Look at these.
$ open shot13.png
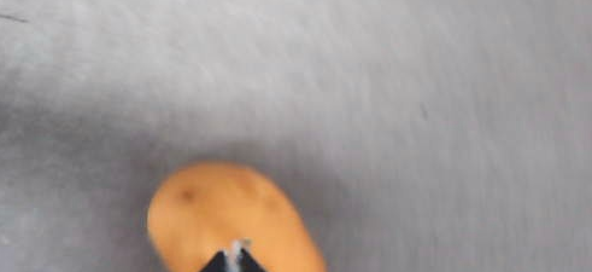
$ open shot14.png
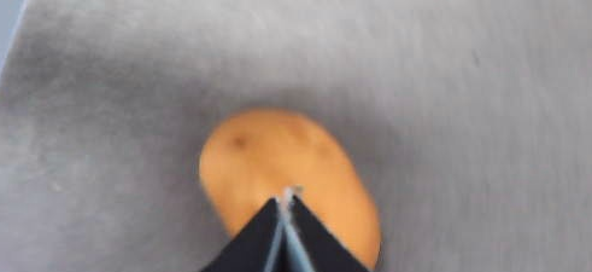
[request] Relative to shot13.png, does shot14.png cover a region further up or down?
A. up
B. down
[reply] B.
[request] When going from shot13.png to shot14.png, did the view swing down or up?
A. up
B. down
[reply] B.
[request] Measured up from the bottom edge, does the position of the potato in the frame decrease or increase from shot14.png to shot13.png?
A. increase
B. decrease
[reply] B.
